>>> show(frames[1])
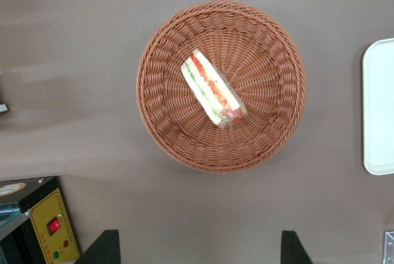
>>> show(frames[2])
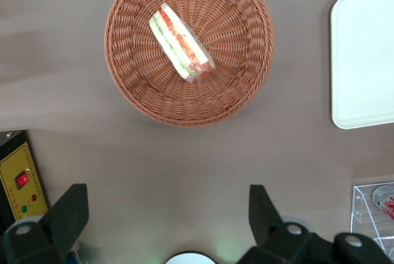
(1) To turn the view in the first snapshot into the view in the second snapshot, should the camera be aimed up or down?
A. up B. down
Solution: B
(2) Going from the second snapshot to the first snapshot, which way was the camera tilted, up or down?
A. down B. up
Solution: B
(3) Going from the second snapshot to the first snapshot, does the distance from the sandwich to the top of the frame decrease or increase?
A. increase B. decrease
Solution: A
